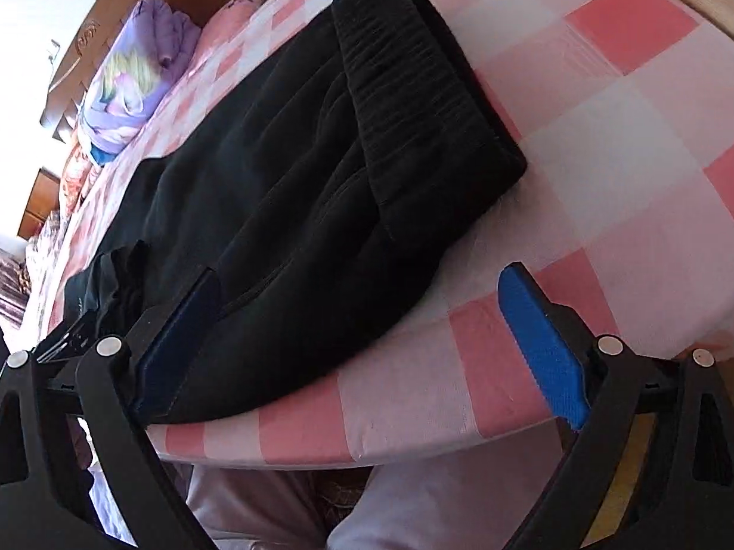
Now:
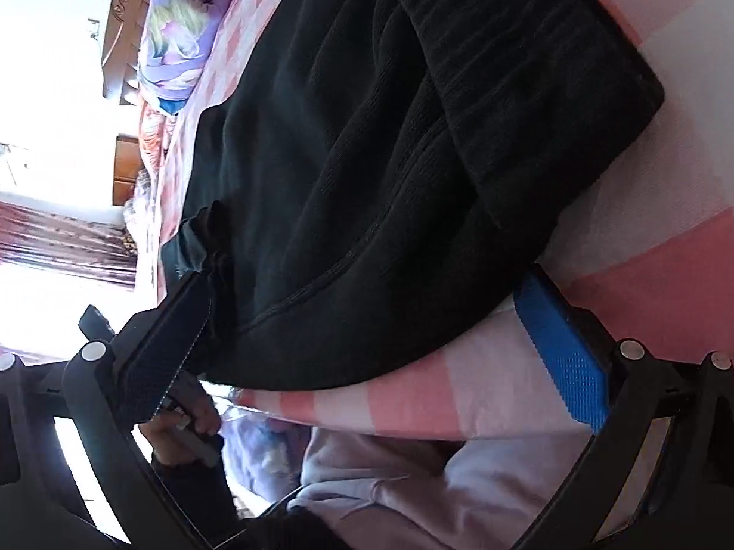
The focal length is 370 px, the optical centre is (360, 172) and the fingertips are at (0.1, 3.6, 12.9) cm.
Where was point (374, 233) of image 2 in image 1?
[291, 258]
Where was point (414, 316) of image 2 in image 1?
[315, 342]
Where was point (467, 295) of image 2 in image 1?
[364, 322]
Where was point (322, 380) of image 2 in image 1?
[216, 409]
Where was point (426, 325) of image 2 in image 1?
[325, 350]
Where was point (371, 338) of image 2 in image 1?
[270, 362]
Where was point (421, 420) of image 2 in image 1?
[310, 445]
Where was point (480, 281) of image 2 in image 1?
[376, 309]
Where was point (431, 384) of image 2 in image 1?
[322, 407]
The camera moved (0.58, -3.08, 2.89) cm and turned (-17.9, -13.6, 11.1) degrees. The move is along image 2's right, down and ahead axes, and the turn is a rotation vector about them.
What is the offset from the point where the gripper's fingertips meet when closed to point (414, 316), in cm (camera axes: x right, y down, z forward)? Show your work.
In image 1: (315, 342)
Lens distortion: small
Without the rotation = (315, 342) rotated by (17.9, 13.6, -11.1) degrees = (424, 214)
Shift in y = 214 - 316 = -102 px
Pixels from centre = 214 - 172 = 42 px
Depth = (focal length × move down - pixels from centre × move ahead) / shift = (370 × (-3.08) - 42 × 2.89) / (-102) = (-1139.6 - 121.38) / (-102) = -1260.98 / (-102) = 12.4 cm
Right of the camera ≈ 1.9 cm
Down from the camera ≈ 5.1 cm
From the fingertips = (right, down, depth) - fingertips = (1.9, 5.1, 12.4) - (0.1, 3.6, 12.9) = (1.8, 1.5, -0.5) cm
If I closed now, would that point be between the fingertips? maybe
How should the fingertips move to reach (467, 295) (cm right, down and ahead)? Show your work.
In image 1: (364, 322)
Lens distortion: small
Without the rotation = (364, 322) rotated by (17.9, 13.6, -11.1) degrees = (468, 190)
Shift in y = 190 - 295 = -105 px
Pixels from centre = 190 - 172 = 18 px
Depth = (focal length × move down - pixels from centre × move ahead) / shift = (370 × (-3.08) - 18 × 2.89) / (-105) = (-1139.6 - 52.02) / (-105) = -1191.62 / (-105) = 11.3 cm
Right of the camera ≈ 3.5 cm
Down from the camera ≈ 4.1 cm
From the fingertips = (right, down, depth) - fingertips = (3.5, 4.1, 11.3) - (0.1, 3.6, 12.9) = (3.4, 0.5, -1.6) cm
If I closed now, would that point be between the fingertips? maybe
